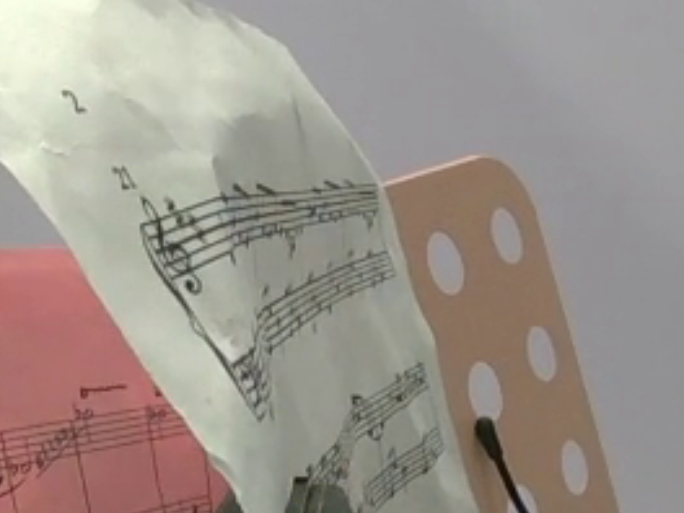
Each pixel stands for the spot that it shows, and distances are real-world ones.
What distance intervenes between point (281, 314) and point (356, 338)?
0.03m

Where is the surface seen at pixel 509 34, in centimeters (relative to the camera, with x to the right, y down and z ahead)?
(11.2, -14.7, 70.6)

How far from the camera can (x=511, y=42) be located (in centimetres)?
70.7

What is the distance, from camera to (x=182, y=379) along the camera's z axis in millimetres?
112

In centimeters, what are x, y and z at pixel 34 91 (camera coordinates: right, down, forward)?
(-3.3, -1.8, 11.3)

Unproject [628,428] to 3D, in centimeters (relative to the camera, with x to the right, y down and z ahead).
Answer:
(20.7, 12.5, 72.5)

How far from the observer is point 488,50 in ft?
2.35

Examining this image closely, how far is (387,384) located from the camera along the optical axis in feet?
0.58

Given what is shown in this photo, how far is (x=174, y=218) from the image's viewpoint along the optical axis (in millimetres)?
119

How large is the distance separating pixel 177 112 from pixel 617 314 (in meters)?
0.62

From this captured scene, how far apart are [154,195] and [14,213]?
2.118ft

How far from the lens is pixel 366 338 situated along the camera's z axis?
170mm

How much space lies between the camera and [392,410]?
18.0cm

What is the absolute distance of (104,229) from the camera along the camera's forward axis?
0.11 metres

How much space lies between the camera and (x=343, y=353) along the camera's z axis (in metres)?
0.16

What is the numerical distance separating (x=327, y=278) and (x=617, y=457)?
2.066ft

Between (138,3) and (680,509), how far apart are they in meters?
0.68
